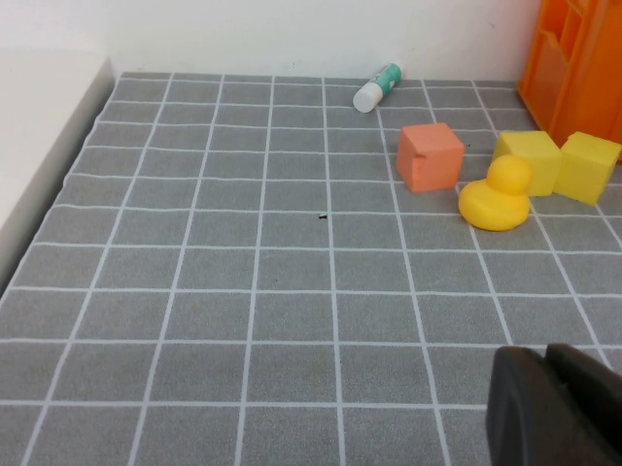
Q: Point (50,152) — depth? Tell me briefly.
A: 450 millimeters.
Q: How much distance separates the camera from point (360,127)? Tell me briefly.
A: It's roughly 522 millimeters from the lens.
Q: What distance is there between point (147,302) and point (50,152)? Tell me briefly.
A: Around 171 millimeters, point to point.
Q: How far into the scene is point (338,271), counting from the camera? Tell me briefly.
A: Around 381 millimeters.
Q: Checking: how far is point (605,212) from my camera right now? Tell me briefly.
A: It's roughly 435 millimeters from the lens.
Q: What depth would a depth sensor at the camera report for point (37,421)? Tell me briefly.
A: Approximately 295 millimeters.
Q: Let me know the depth of point (147,302). Tell me briefly.
A: Estimated at 357 millimeters.
Q: In the actual world, point (338,271) is how far from point (159,49)? Tell me briefly.
A: Roughly 327 millimeters.
